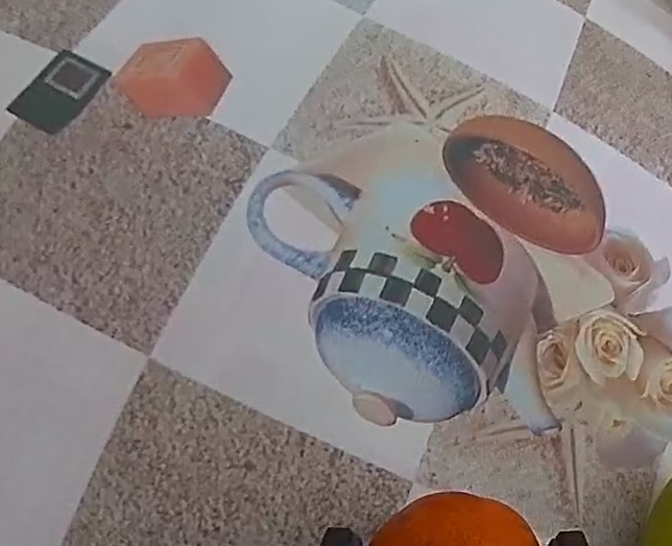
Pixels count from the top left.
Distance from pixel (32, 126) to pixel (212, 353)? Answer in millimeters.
80

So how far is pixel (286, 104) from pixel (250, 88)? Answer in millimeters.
11

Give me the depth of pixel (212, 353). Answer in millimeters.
142

